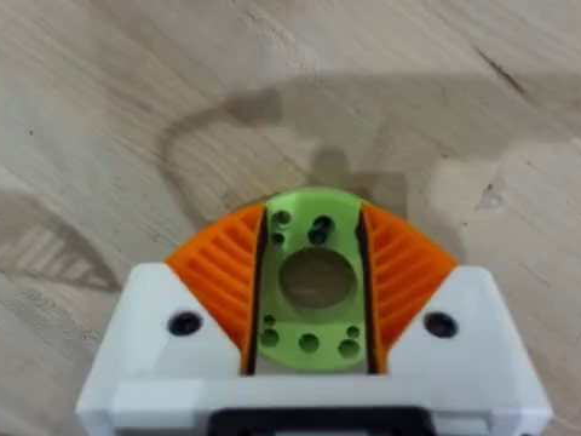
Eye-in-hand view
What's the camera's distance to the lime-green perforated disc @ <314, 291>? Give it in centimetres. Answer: 21.2
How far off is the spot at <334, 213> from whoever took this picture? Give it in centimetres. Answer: 19.6
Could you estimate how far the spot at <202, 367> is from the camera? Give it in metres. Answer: 0.122
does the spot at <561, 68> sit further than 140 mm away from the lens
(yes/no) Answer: Yes.
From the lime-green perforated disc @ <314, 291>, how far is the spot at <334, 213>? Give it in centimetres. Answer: 4.1
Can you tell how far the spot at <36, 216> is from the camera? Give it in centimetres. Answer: 22.9
